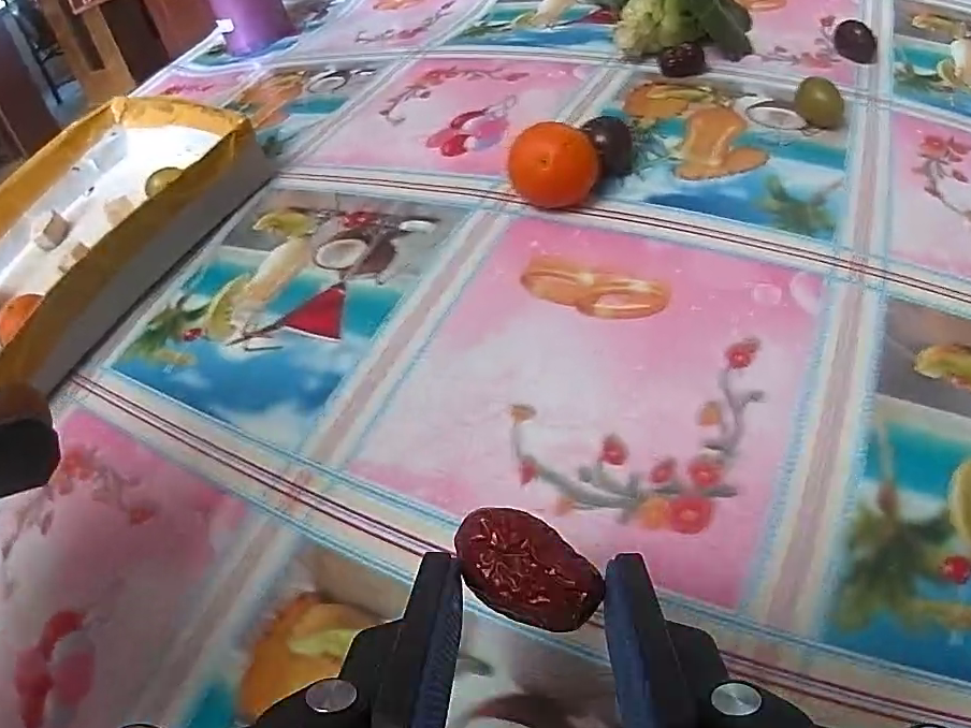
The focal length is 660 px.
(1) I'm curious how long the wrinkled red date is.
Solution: 30 millimeters
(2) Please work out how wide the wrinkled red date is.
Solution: 19 millimeters
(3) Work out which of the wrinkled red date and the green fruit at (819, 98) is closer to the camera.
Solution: the wrinkled red date
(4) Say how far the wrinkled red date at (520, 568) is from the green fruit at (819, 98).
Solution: 267 millimeters
